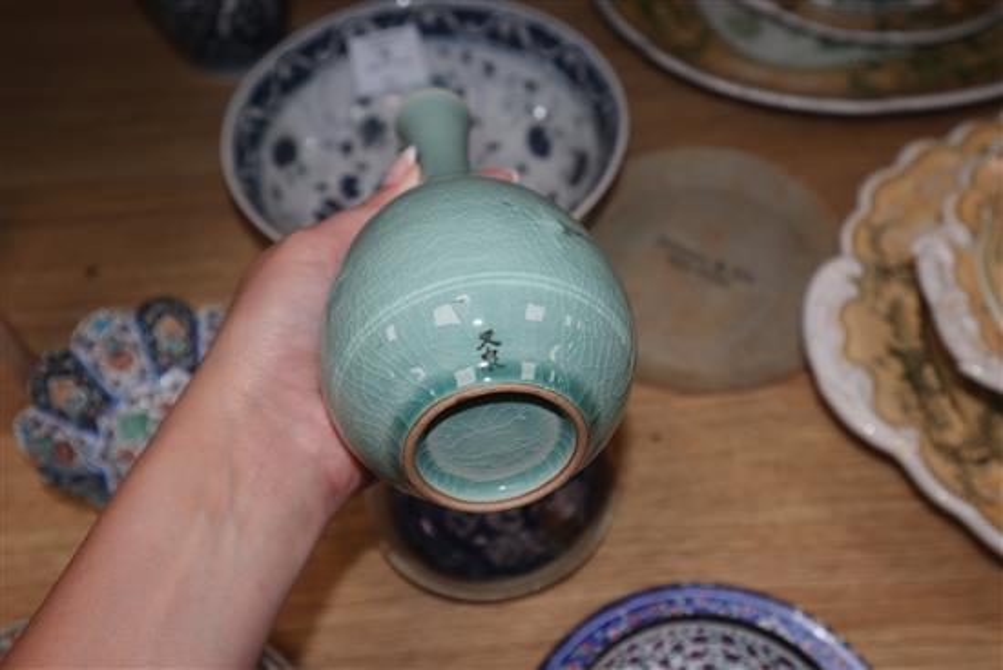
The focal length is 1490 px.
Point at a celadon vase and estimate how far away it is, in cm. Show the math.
Position in the image: (475, 335)
Edges: (431, 90), (504, 506)
Size in the image = √((504 - 431)² + (506 - 90)²) = 422 px
Physical size ≈ 16.1 cm
Distance = focal length · physical size / size in the image = 1490 · 16.1 / 422 = 56.8 cm
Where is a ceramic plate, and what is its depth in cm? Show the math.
Position in the image: (715, 265)
Edges: (693, 148), (737, 387)
Size in the image = √((737 - 693)² + (387 - 148)²) = 243 px
Physical size ≈ 14.1 cm
Distance = focal length · physical size / size in the image = 1490 · 14.1 / 243 = 86.5 cm
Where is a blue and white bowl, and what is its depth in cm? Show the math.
Position in the image: (496, 539)
Edges: (383, 554), (608, 523)
Size in the image = √((608 - 383)² + (554 - 523)²) = 227 px
Physical size ≈ 11.0 cm
Distance = focal length · physical size / size in the image = 1490 · 11.0 / 227 = 72.2 cm
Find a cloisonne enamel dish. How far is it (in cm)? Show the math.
Position in the image: (110, 393)
Edges: (41, 473), (185, 303)
Size in the image = √((185 - 41)² + (473 - 303)²) = 223 px
Physical size ≈ 11.4 cm
Distance = focal length · physical size / size in the image = 1490 · 11.4 / 223 = 76.2 cm
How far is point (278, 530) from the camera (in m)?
0.66
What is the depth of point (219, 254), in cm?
88.9
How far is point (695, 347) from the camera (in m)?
0.82
